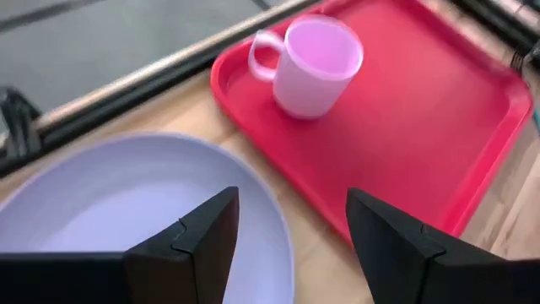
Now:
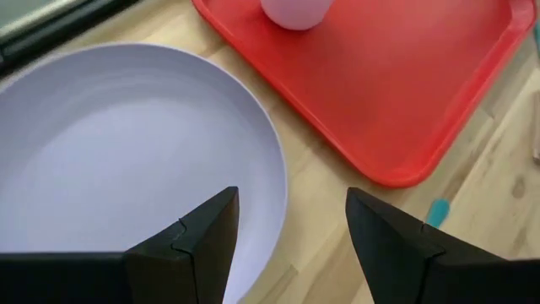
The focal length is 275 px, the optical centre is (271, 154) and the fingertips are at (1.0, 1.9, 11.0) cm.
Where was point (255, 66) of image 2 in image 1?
[264, 150]
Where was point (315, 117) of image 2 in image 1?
[319, 199]
